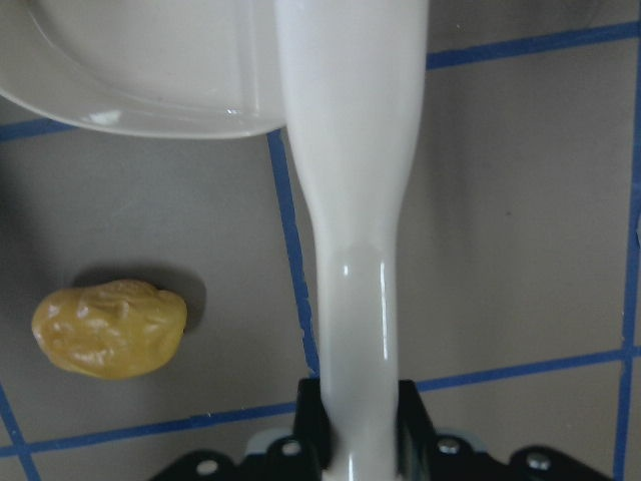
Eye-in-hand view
distance from camera to point (472, 341) (centimetres): 35
point (306, 33) camera distance (centimetres): 12
measured depth of point (235, 228) (centimetres): 32
depth excess of point (118, 463) over point (373, 103) (centimetres): 25
